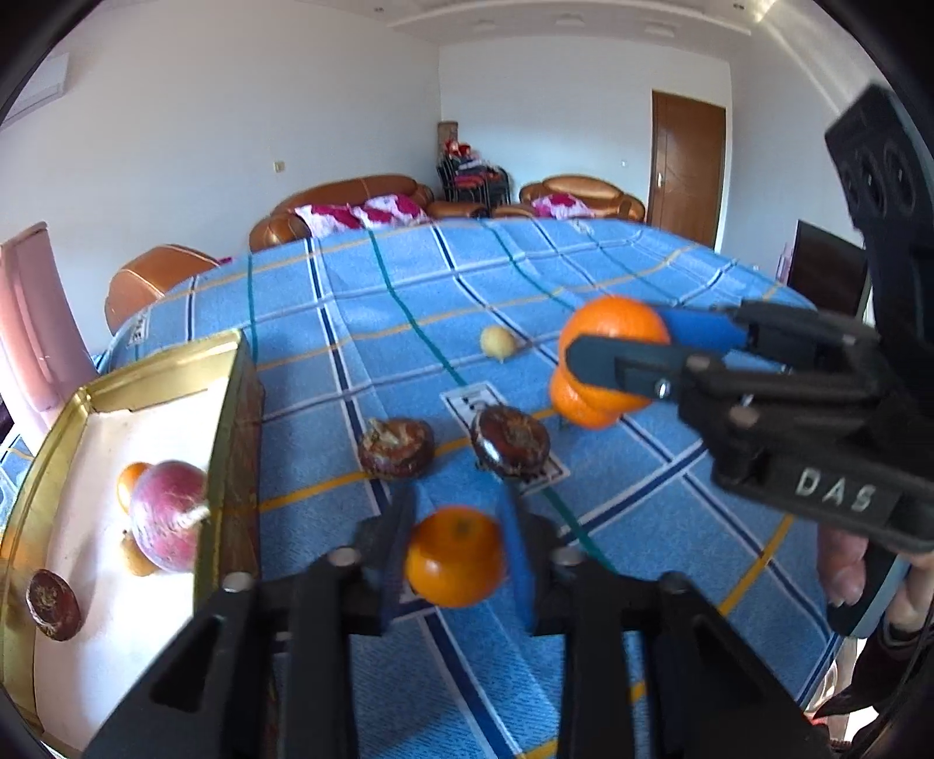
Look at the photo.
**What's the dark brown fruit @ (394, 449)'s width in cm? Just the number.**
3.9

**Work out how far the gold tin tray @ (215, 362) is from the dark brown fruit @ (394, 449). (in cm) Just the number.**
17.6

**Please report the distance between the lens and the dark brown fruit @ (394, 449). (in cm) Just the number.**
17.4

**Estimate depth: the gold tin tray @ (215, 362). (in cm) Just the number.**
23.2

